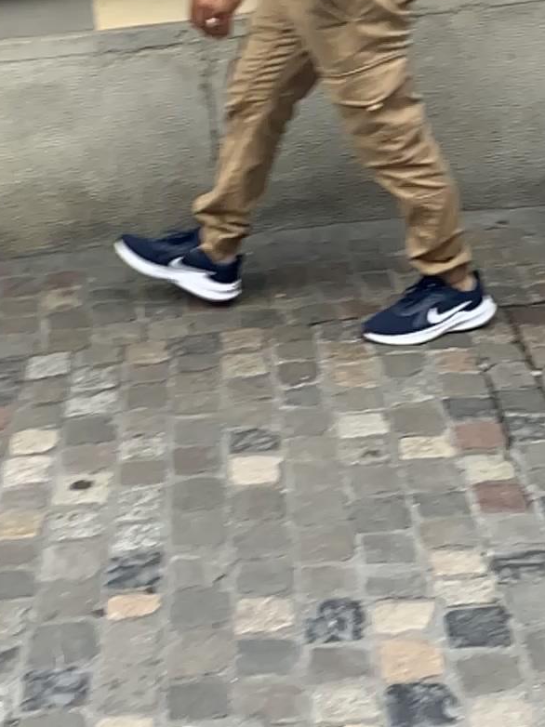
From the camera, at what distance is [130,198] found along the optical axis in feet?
11.5

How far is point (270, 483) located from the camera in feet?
8.63

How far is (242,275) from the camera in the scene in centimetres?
334

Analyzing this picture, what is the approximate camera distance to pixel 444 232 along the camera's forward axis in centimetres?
302

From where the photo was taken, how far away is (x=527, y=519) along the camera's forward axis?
2.49 metres

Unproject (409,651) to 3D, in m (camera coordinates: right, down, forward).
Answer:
(0.20, 0.42, 2.20)

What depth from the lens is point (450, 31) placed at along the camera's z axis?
3.47 m

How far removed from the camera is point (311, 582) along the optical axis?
7.77 ft

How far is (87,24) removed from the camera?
3282mm

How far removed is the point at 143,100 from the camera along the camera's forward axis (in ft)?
11.2
